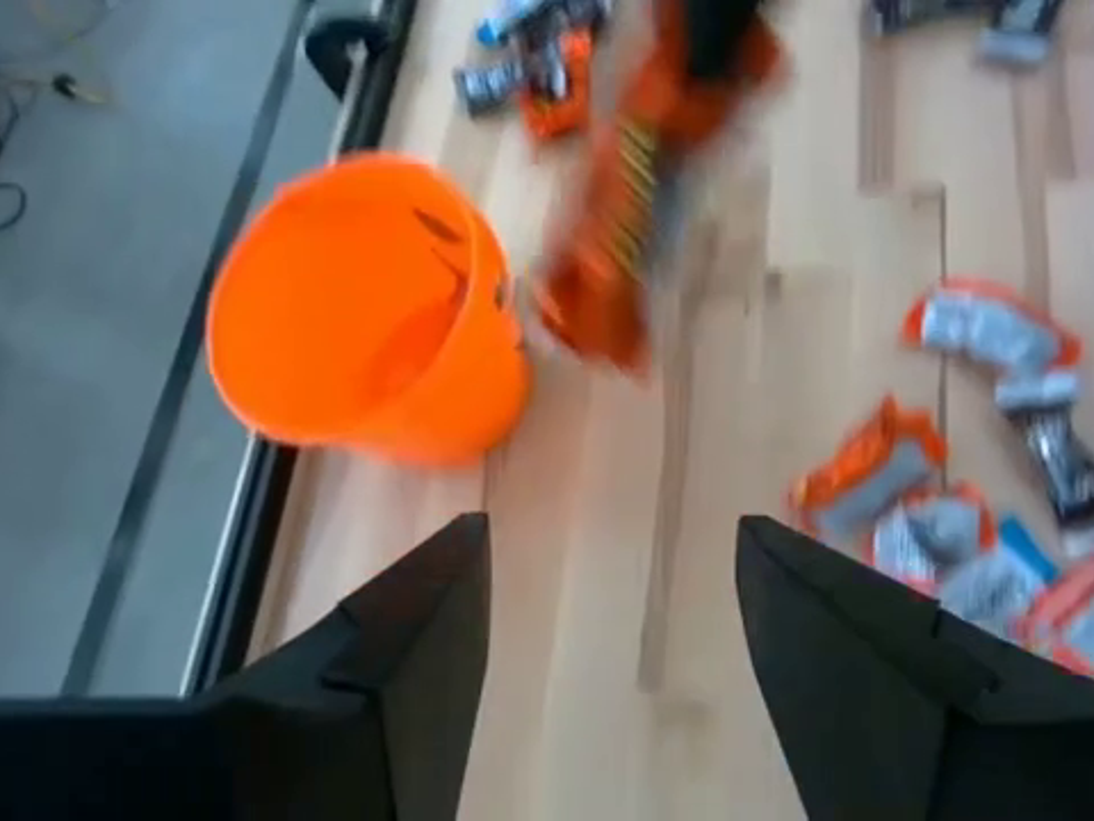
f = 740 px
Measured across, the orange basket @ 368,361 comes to 15 cm.
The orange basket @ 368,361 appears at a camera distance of 45 cm.
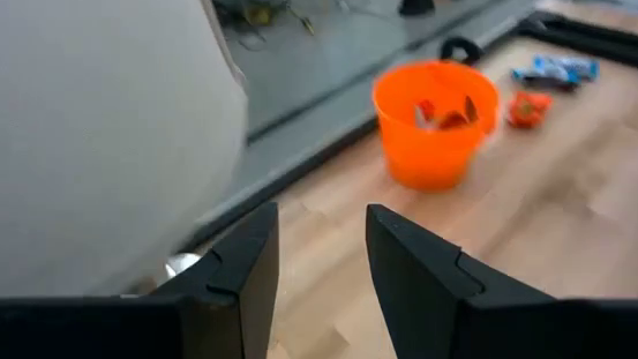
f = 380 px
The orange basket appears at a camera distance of 44 cm.
